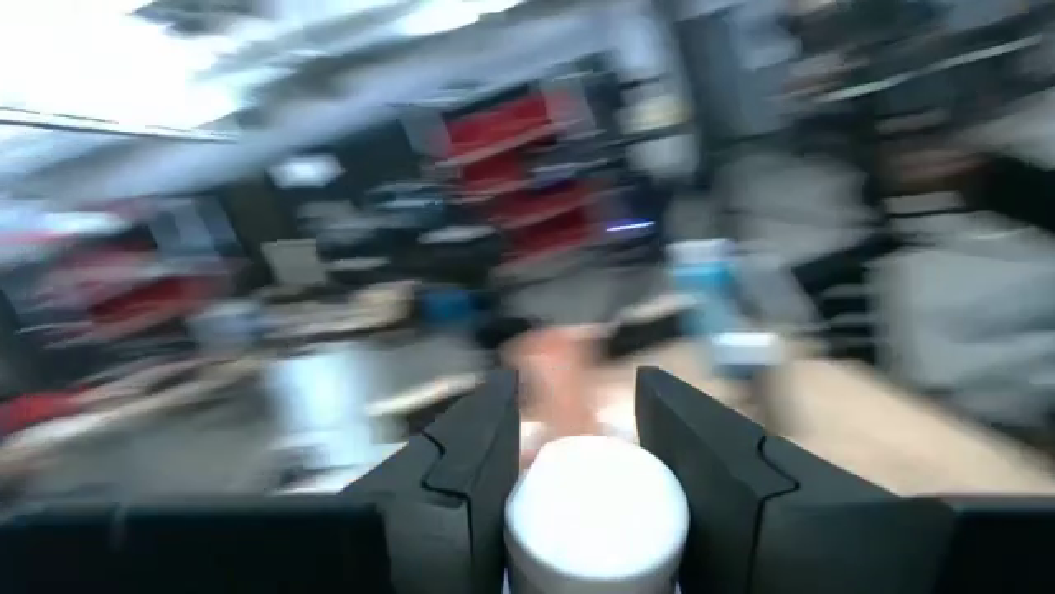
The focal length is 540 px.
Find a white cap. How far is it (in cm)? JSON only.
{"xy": [595, 505], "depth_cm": 7.4}
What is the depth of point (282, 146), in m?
4.378
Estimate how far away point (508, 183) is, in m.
4.203
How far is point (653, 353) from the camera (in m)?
0.742
